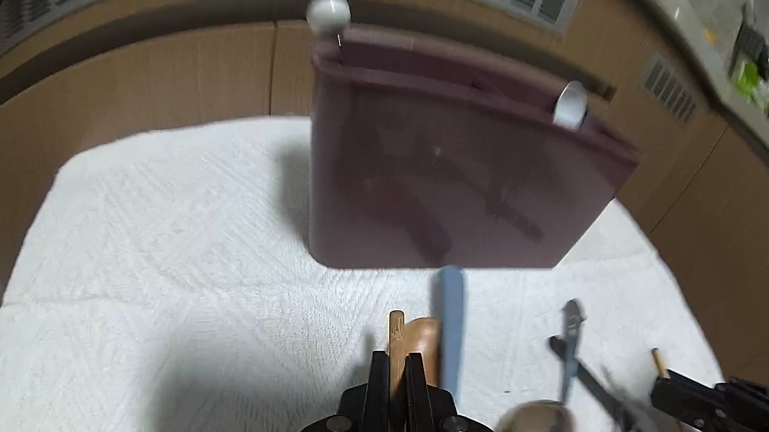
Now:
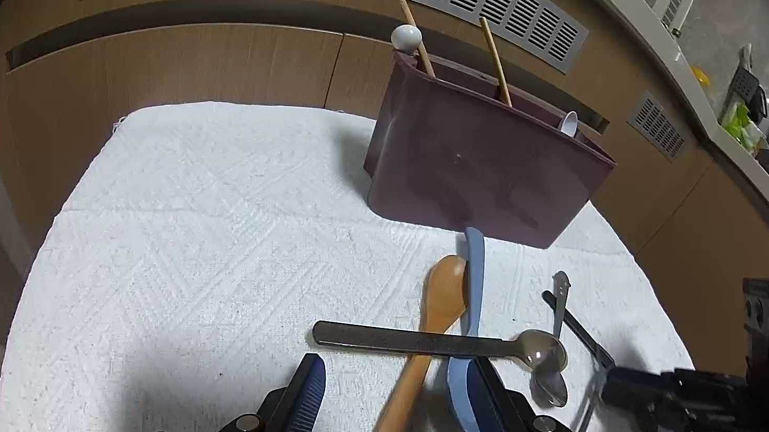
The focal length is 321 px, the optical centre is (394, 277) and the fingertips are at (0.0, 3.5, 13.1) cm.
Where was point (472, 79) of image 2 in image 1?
[436, 60]
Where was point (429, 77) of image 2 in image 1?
[352, 75]
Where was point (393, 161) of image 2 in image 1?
[330, 190]
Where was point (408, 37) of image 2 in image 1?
[329, 18]
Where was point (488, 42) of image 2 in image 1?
[459, 9]
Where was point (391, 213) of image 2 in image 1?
[340, 259]
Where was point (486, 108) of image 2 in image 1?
[443, 103]
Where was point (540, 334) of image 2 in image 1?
[540, 406]
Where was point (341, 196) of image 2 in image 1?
[275, 244]
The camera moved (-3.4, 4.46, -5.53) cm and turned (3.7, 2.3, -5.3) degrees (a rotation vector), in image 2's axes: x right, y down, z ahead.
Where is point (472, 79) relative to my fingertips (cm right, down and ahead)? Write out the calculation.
In image 1: (436, 60)
Lens distortion: too large to triangulate
Estimated depth ≈ 21.4 cm
Right of the camera ≈ 6.2 cm
Down from the camera ≈ -15.7 cm
From the fingertips = (right, down, depth) − fingertips = (6.2, -15.7, 21.4) − (0.0, 3.5, 13.1) = (6.2, -19.2, 8.3) cm
Is that point where the fingertips would close? no
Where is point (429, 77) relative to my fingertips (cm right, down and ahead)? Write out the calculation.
In image 1: (352, 75)
Lens distortion: too large to triangulate
Estimated depth ≈ 14.8 cm
Right of the camera ≈ 1.9 cm
Down from the camera ≈ -10.8 cm
From the fingertips = (right, down, depth) − fingertips = (1.9, -10.8, 14.8) − (0.0, 3.5, 13.1) = (1.9, -14.3, 1.7) cm
Is that point where the fingertips would close? no
